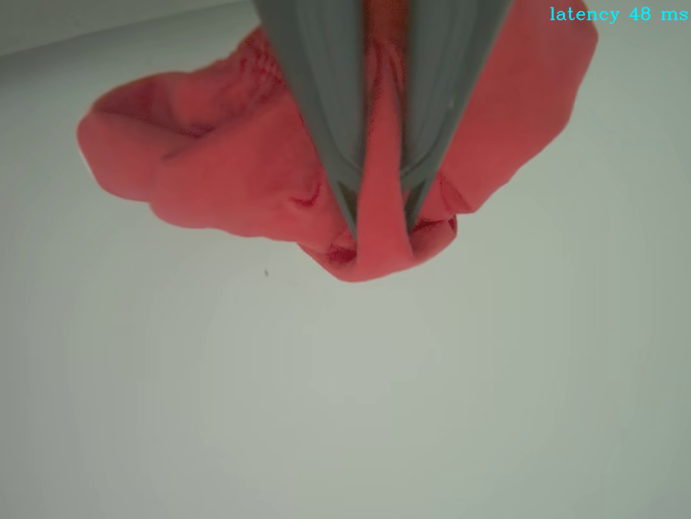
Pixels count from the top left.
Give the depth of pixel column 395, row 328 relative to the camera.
about 35.2 cm
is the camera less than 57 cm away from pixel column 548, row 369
yes
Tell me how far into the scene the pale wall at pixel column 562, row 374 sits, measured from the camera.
about 32.0 cm
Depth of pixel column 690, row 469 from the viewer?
about 28.8 cm
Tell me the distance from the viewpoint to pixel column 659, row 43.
about 38.2 cm
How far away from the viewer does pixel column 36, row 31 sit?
about 38.8 cm
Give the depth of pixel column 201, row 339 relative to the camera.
about 37.6 cm
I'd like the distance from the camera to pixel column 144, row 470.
about 35.8 cm
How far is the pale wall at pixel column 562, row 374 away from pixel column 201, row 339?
about 36.8 cm
